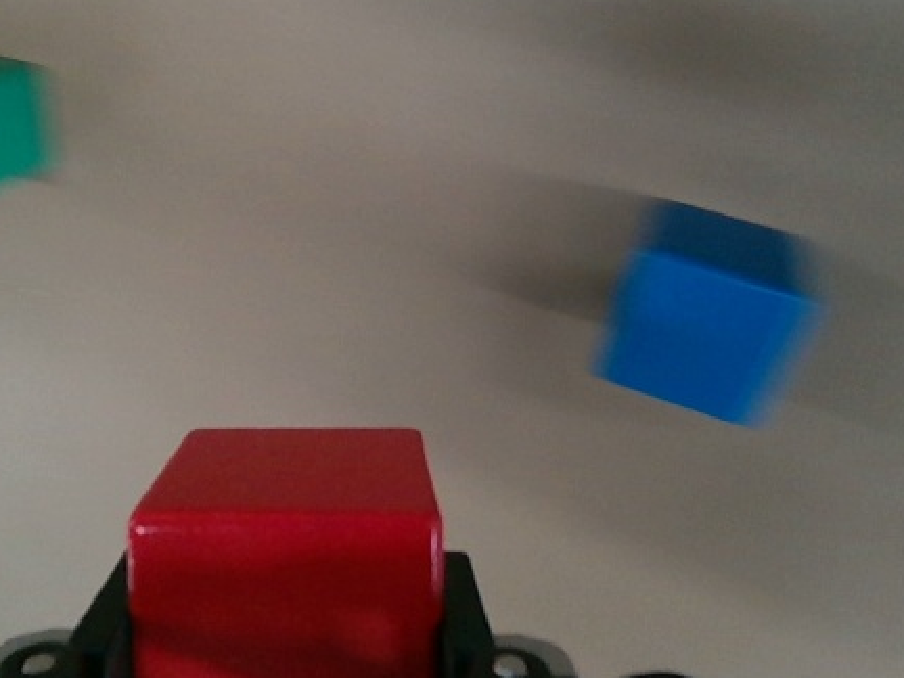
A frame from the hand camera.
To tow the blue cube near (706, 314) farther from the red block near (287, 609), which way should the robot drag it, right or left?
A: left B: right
B

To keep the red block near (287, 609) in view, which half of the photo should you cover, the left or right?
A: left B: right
B

